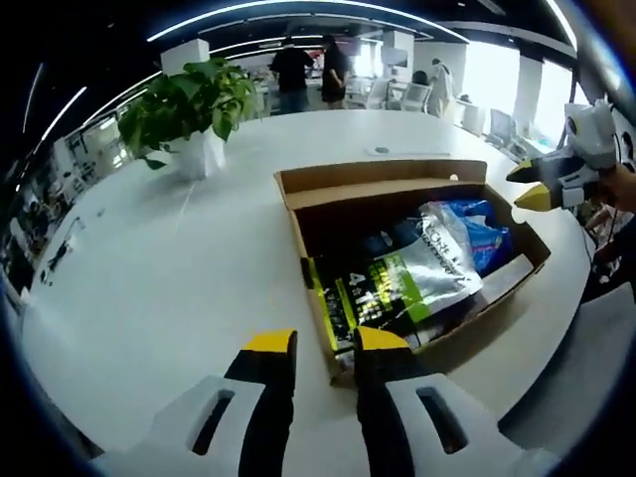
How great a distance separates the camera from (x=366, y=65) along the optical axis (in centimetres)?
356.2

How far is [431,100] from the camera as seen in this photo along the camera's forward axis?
2753mm

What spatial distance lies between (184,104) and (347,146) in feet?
1.412

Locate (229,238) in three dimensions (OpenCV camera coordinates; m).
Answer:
(-0.149, 0.003, 0.300)

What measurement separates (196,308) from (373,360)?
0.236 meters

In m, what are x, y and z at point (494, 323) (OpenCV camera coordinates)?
(0.215, 0.110, 0.185)

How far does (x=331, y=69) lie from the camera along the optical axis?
198.7 cm

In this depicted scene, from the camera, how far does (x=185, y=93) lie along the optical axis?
0.265 meters

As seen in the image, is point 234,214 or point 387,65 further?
point 387,65

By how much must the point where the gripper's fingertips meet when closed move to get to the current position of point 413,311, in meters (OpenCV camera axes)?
(0.080, 0.015, 0.041)

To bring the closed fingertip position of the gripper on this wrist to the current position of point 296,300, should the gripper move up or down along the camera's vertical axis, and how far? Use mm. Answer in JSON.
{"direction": "down", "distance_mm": 22}

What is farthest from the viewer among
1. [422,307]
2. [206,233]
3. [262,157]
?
[262,157]

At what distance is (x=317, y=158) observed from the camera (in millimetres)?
490

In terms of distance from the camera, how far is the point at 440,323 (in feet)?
0.558

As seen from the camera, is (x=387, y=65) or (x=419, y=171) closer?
(x=419, y=171)

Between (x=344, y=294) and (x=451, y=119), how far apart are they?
4.774 meters

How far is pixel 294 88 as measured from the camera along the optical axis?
7.182 ft

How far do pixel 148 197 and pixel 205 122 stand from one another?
275 millimetres

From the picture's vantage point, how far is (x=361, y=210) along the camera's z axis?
0.222 meters

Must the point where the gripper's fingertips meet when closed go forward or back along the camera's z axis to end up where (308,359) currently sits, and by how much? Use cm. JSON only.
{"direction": "forward", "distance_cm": 5.8}

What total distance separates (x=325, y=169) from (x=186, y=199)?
1.038ft

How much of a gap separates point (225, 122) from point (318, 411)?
1.530 feet

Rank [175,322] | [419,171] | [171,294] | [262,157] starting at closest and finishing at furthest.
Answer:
[175,322], [171,294], [419,171], [262,157]

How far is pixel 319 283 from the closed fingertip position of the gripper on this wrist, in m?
0.080

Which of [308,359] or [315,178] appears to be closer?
[308,359]

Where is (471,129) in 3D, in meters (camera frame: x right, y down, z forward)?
(3.254, -2.393, 3.390)

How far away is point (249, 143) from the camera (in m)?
0.607
